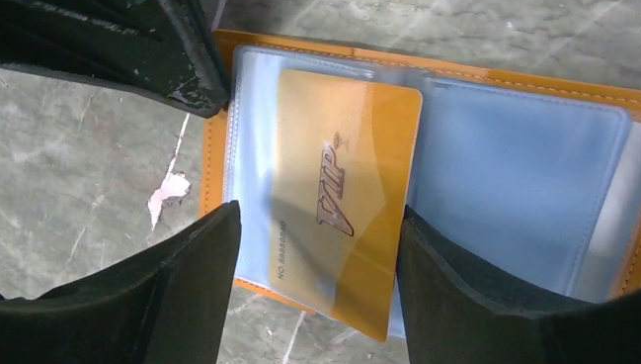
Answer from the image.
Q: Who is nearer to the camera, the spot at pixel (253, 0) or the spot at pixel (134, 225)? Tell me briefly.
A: It looks like the spot at pixel (253, 0) is nearer.
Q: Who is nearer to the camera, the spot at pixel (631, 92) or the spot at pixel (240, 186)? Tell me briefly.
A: It looks like the spot at pixel (631, 92) is nearer.
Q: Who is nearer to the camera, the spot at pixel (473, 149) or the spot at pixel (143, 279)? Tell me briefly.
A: It looks like the spot at pixel (143, 279) is nearer.
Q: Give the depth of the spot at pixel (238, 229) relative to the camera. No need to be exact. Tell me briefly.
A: Close to 15 cm.
